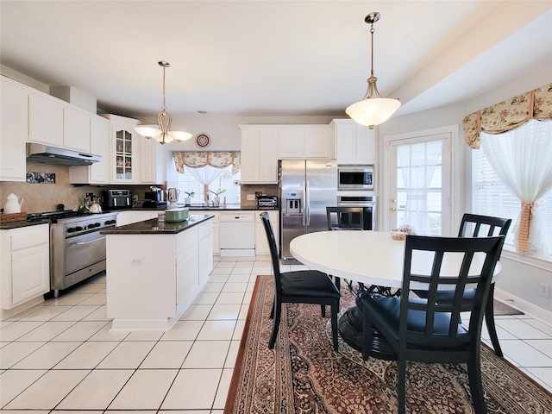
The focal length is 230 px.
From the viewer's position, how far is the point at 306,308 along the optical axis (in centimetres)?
228

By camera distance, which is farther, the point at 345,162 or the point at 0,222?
the point at 345,162

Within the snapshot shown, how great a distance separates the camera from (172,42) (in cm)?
219

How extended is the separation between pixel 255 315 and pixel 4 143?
2.99 m

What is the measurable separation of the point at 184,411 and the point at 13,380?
1161mm

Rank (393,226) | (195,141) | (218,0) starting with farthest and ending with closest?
1. (195,141)
2. (393,226)
3. (218,0)

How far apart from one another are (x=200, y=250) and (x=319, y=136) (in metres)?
2.78

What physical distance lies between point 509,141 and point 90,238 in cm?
492

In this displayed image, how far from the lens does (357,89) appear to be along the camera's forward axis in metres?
3.19

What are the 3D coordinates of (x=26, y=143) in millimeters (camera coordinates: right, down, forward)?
(-2705, -687, 2473)

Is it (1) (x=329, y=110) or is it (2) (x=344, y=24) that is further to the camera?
(1) (x=329, y=110)

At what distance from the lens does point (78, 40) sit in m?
2.16

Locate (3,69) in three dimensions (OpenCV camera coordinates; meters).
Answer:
(-3.09, -1.56, 2.58)

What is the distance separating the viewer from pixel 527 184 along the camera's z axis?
2195mm

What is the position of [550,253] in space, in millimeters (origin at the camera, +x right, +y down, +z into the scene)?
(2522, 424, 2096)

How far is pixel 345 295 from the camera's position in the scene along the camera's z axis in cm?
259

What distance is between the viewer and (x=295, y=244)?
173 cm

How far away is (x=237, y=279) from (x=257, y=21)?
9.20 feet

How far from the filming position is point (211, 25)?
197 centimetres

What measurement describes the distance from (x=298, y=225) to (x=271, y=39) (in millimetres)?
2523

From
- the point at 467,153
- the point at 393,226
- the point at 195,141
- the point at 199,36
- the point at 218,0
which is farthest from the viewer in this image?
the point at 195,141

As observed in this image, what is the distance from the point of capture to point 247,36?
2107 millimetres

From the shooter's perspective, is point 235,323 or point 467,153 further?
point 467,153
